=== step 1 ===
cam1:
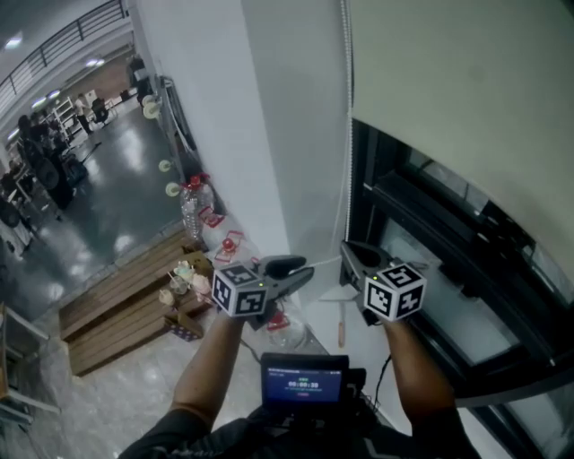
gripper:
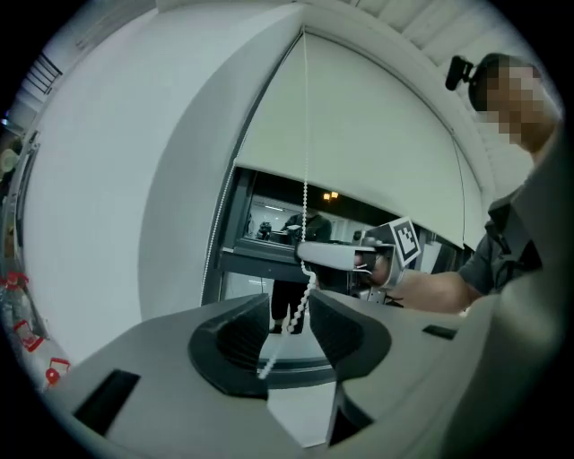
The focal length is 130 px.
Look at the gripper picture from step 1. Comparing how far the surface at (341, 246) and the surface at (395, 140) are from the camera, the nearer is the surface at (341, 246).
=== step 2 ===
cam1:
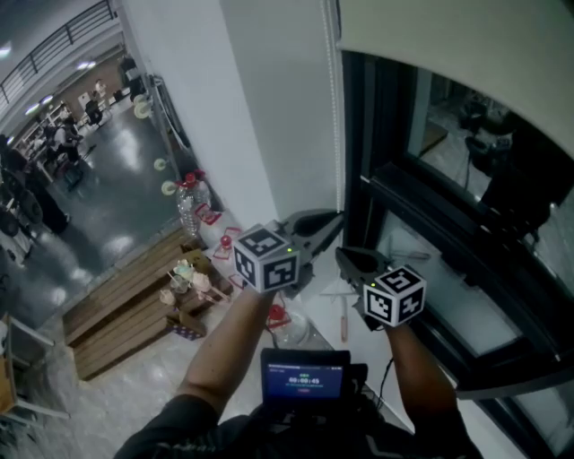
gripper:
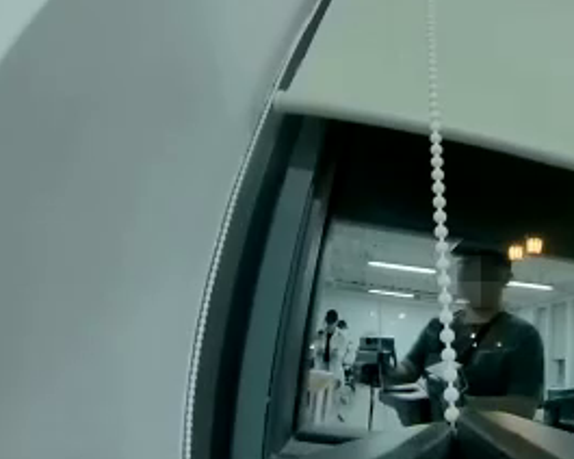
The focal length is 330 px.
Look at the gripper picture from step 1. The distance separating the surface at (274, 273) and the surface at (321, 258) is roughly 293 mm.
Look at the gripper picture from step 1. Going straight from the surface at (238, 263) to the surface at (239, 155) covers 328 mm.
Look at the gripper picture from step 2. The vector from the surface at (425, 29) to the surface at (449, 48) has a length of 43 mm.
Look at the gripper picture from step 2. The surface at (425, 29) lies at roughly 349 mm from the camera.
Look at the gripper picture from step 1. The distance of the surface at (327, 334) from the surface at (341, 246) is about 121 mm.
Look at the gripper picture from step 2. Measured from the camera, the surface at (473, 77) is 309 mm away.
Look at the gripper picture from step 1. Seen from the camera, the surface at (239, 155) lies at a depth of 342 mm.
